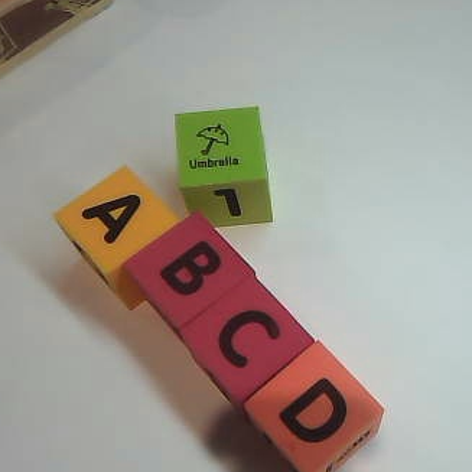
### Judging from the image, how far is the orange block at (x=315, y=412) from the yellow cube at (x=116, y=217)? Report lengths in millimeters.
156

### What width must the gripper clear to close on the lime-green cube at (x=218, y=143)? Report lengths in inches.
2

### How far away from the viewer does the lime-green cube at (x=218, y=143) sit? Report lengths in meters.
0.39

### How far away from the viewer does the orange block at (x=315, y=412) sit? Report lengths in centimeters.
32

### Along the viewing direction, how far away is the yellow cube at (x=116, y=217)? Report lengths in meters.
0.36

